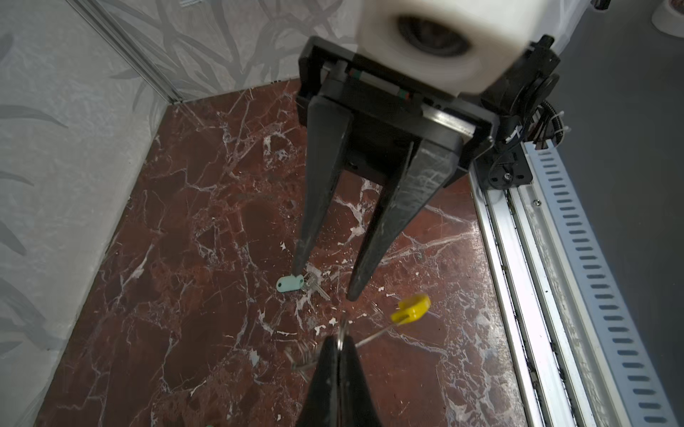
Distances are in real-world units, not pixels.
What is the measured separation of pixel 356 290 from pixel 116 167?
70.8 cm

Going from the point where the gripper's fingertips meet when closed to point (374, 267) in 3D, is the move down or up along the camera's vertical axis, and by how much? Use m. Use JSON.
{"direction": "up", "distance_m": 0.026}

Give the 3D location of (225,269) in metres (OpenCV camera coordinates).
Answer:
(-0.201, 0.092, 0.417)

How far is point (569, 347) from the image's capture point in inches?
10.89

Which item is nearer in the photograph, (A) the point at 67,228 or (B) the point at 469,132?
(B) the point at 469,132

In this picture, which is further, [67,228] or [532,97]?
[67,228]

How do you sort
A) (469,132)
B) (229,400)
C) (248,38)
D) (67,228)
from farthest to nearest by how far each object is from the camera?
(248,38)
(67,228)
(229,400)
(469,132)

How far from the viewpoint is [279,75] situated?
0.672 m

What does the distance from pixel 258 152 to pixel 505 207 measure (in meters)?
0.466

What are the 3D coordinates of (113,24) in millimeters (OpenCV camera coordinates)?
(-526, -407, 554)

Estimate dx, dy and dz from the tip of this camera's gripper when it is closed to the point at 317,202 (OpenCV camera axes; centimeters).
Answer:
(-1.0, -5.5, 1.9)

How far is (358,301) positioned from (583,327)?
0.876 feet

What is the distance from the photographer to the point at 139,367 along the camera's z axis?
379mm

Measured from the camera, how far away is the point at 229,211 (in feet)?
1.528

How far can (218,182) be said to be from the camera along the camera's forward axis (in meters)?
0.505

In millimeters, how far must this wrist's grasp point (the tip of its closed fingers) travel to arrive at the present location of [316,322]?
275

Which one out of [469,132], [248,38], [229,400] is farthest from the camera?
[248,38]

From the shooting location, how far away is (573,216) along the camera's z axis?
329 millimetres

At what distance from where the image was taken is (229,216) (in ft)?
1.516

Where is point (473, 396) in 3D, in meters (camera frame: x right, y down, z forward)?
(0.154, 0.199, 0.278)

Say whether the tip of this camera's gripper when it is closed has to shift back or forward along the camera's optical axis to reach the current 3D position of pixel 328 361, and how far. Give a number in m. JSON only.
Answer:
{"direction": "back", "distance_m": 0.017}

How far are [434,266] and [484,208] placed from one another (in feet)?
0.379

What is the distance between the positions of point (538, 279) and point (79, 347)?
2.405ft

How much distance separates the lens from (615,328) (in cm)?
27.3

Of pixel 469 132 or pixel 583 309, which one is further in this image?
pixel 583 309

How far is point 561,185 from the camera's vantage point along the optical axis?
0.348m

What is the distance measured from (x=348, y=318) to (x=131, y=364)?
14.18 inches
